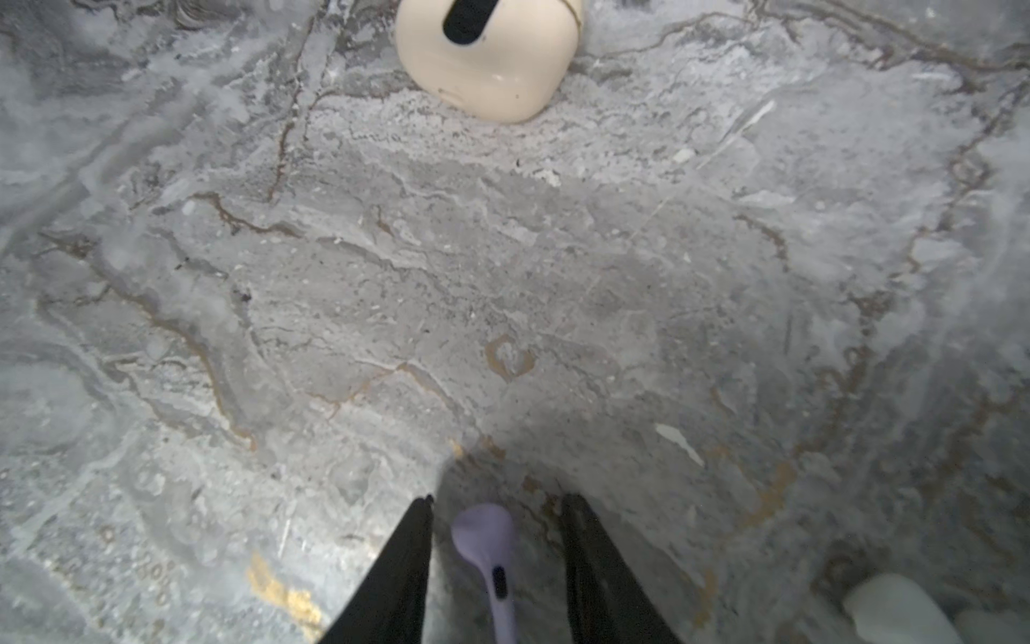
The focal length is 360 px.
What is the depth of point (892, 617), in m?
0.078
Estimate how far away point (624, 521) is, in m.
0.096
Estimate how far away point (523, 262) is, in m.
0.111
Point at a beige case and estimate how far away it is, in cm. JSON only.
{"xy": [495, 77], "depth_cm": 9.9}
